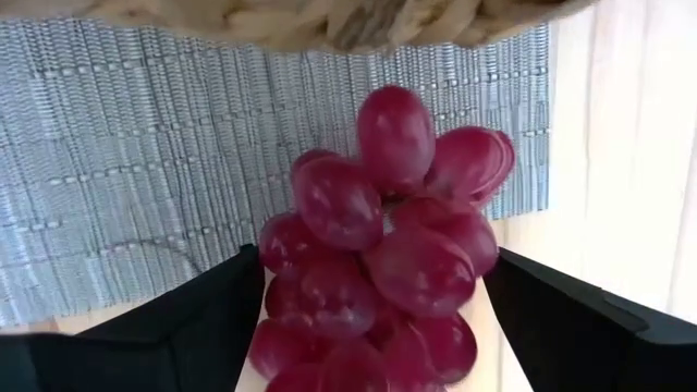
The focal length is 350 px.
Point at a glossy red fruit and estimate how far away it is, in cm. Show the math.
Pixel: (393, 123)
Opposite edges: (396, 86), (396, 193)
Size in the image = 193 - 86 = 107 px
Actual size ≈ 2.7 cm
Distance from the camera = focal length * actual size / size in the image = 350 * 2.7 / 107 = 8.8 cm
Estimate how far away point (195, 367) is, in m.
0.065
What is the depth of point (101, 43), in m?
0.102
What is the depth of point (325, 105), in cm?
11.8
